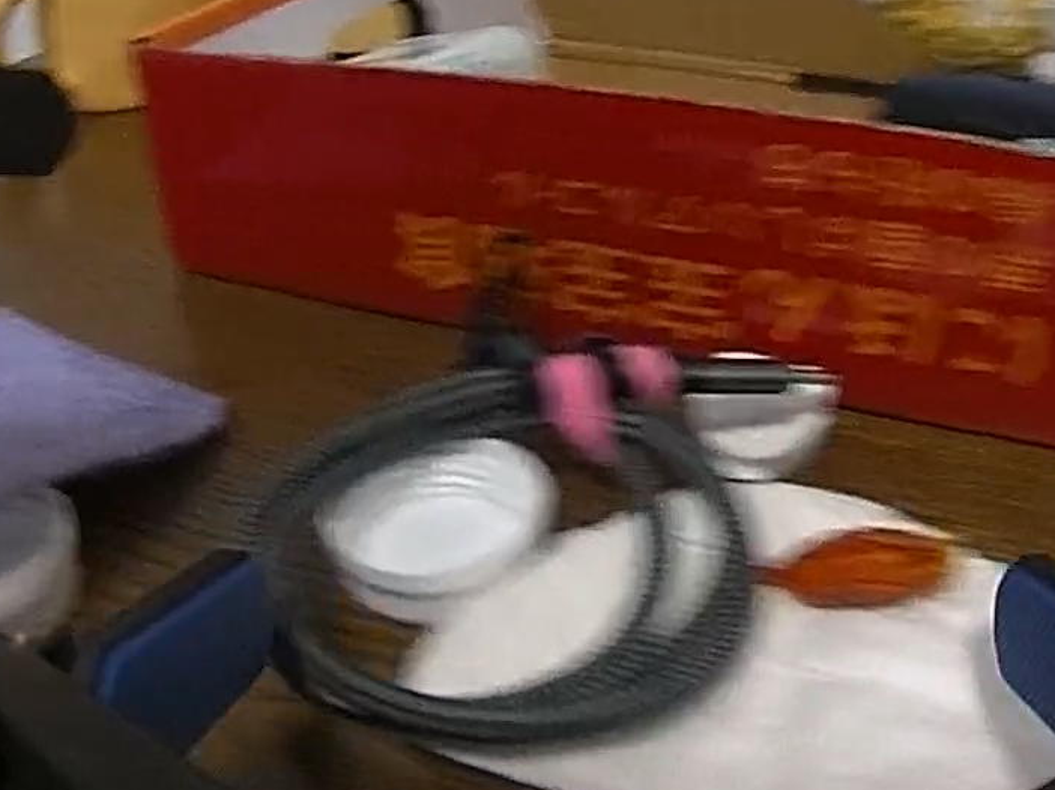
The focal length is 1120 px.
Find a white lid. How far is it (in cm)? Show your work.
Position in the image: (447, 518)
Opposite edges: (337, 566), (552, 480)
Apparent span = √((552 - 337)² + (566 - 480)²) = 232 px
True span ≈ 4.3 cm
Depth = focal length · true span / apparent span = 1120 · 4.3 / 232 = 20.8 cm
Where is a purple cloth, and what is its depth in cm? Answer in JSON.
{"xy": [12, 410], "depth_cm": 24.2}
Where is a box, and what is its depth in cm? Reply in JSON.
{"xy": [705, 180], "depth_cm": 23.7}
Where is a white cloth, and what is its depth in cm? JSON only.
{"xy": [863, 736], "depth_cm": 15.5}
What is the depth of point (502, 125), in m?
0.248
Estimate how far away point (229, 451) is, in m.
0.242
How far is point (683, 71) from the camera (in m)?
0.467
